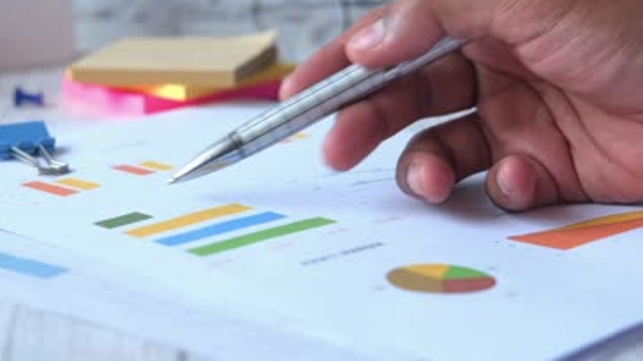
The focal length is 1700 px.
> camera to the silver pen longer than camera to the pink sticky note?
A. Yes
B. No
B. No
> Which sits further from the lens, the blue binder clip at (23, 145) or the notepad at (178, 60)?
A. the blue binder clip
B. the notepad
B. the notepad
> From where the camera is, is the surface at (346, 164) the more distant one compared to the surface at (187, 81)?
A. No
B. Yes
A. No
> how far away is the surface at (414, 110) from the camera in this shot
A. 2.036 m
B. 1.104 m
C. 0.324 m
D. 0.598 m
D. 0.598 m
